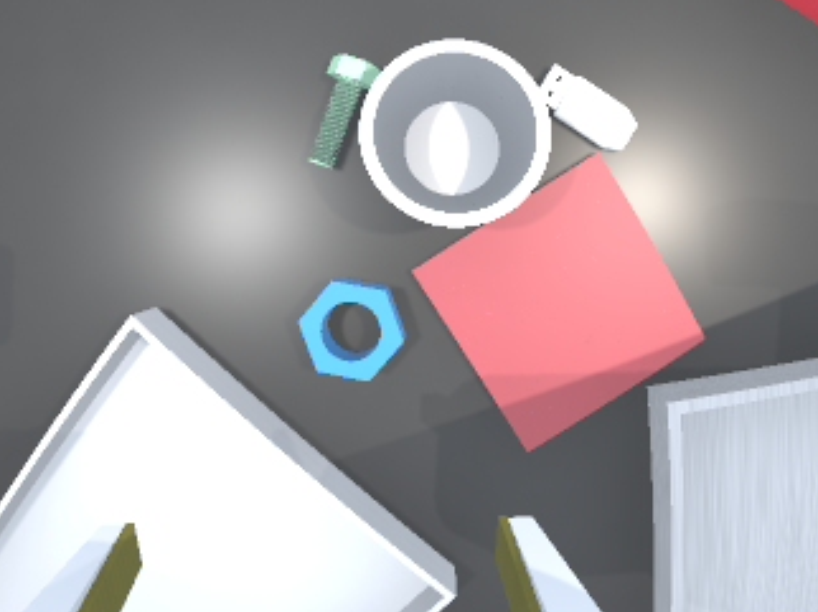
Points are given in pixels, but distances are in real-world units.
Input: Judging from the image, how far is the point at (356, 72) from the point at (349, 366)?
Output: 0.102m.
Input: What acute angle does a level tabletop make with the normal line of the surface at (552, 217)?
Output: 90°.
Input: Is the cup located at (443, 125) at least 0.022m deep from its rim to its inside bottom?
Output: Yes.
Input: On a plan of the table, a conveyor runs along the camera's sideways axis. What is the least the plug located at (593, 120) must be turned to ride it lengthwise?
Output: 32°.
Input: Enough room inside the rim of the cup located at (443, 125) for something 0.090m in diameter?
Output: No.
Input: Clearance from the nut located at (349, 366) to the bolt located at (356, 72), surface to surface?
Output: 0.039m.
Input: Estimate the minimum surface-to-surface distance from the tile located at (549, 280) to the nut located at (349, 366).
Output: 0.010m.
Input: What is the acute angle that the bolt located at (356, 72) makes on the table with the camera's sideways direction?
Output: 70°.
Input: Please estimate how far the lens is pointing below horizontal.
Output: 83°.
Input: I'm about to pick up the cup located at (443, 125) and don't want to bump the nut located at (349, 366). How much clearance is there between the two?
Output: 0.030m.
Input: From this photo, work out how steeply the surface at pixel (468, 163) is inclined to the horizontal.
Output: 0°.
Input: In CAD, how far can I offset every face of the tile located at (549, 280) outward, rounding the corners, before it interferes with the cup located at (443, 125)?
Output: 0.007m.
